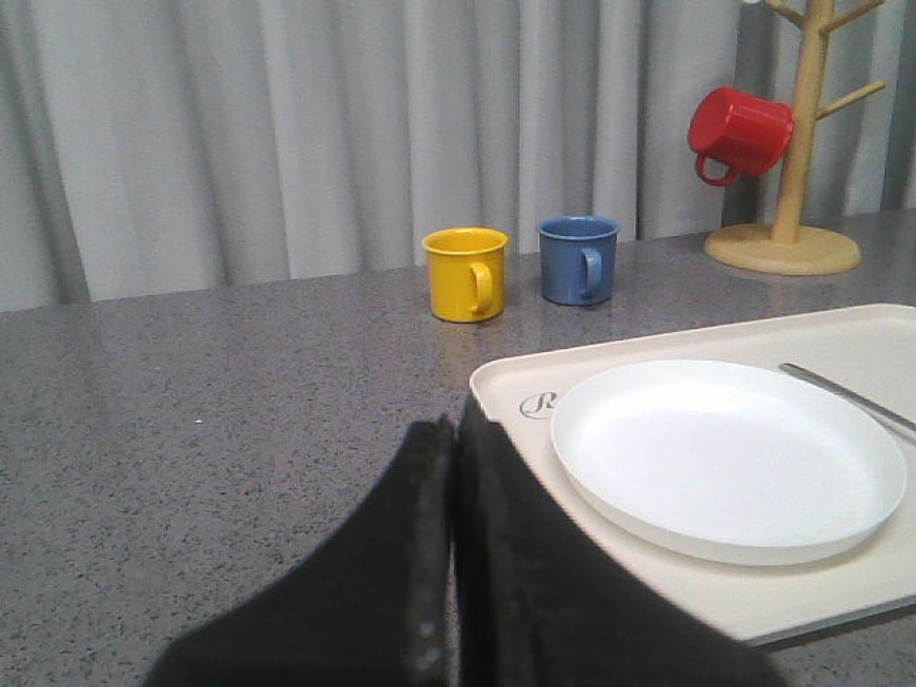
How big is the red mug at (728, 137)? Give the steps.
True size ≈ 9.6 cm
Edge pixels: (690, 126), (781, 154)
Apparent size = √((781 - 690)² + (154 - 126)²) = 95 px
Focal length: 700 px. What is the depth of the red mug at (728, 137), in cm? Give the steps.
Depth = focal length · true size / apparent size = 700 · 9.6 / 95 = 70.7 cm
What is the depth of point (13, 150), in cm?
67.0
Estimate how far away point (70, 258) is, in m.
0.731
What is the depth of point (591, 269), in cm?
62.9
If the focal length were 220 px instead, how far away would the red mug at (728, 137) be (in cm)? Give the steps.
Depth = focal length · true size / apparent size = 220 · 9.6 / 95 = 22.2 cm
